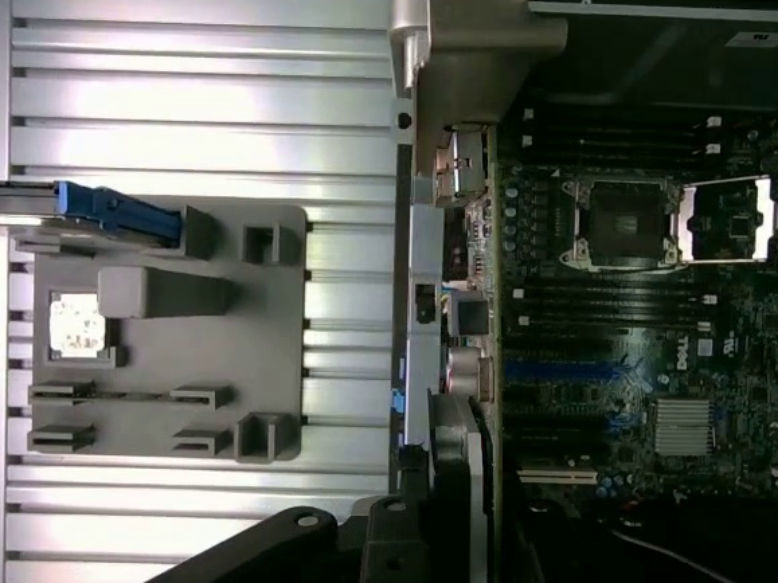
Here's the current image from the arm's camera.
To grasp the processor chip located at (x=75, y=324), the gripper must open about 0.046 metres.
